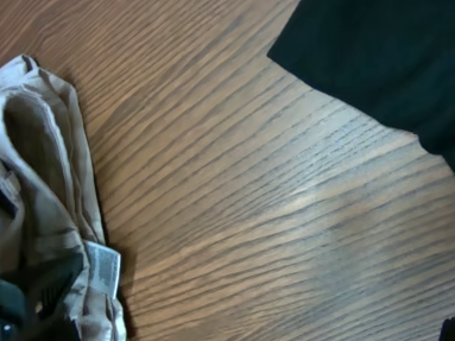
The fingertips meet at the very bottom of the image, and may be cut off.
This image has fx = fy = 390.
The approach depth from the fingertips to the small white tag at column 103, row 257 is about 179 mm.
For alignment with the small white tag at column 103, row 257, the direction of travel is left.
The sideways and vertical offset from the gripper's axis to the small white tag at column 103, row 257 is 121 mm to the left and 97 mm down.
